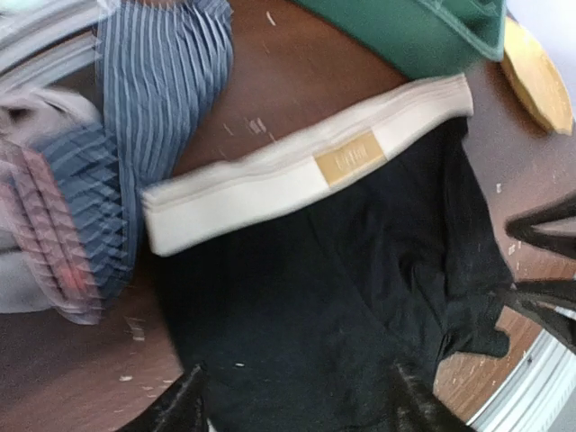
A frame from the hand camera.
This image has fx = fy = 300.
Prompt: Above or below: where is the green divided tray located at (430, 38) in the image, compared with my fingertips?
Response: above

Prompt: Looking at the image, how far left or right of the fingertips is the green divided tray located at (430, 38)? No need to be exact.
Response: right: 0.10 meters

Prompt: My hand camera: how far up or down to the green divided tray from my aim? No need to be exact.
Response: up: 0.14 meters

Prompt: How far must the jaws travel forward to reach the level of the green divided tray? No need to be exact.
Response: 0.18 meters

